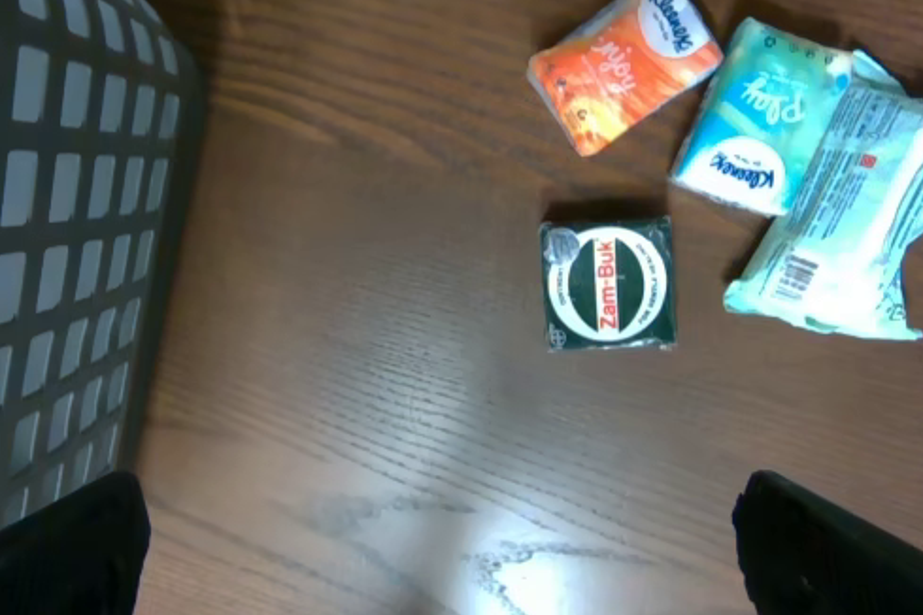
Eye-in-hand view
Query: If the photo were flipped horizontally, which side would the crumpled white-green pack at x=863, y=216 be on, left or right?
Result: Left.
Query: If y increases upward from the bottom of the image, is the y of the crumpled white-green pack at x=863, y=216 minus the y of the orange Kleenex pack at x=620, y=61 negative or positive?
Result: Negative.
